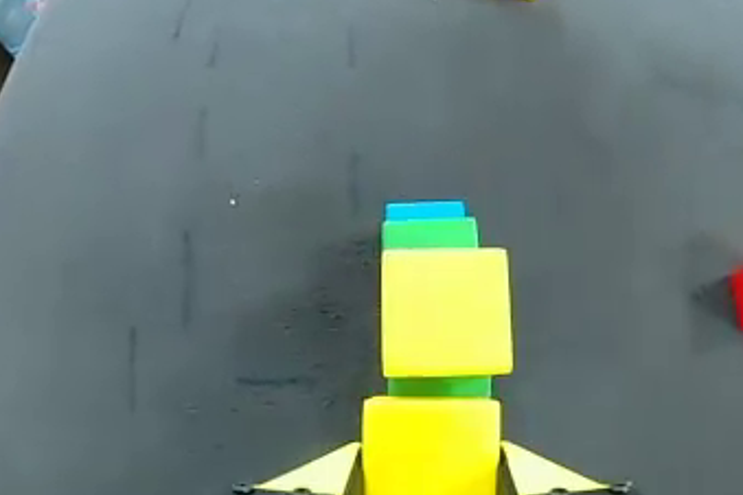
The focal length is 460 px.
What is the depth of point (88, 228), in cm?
20.4
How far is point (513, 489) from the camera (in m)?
0.086
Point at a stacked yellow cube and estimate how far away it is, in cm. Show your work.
Position in the image: (446, 309)
Opposite edges: (447, 248), (447, 377)
Size in the image = 377 - 248 = 129 px
Real size: about 3.1 cm
Depth = focal length * real size / size in the image = 460 * 3.1 / 129 = 11.1 cm
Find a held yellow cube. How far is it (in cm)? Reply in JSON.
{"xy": [430, 465], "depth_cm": 10.2}
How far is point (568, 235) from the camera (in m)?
0.209
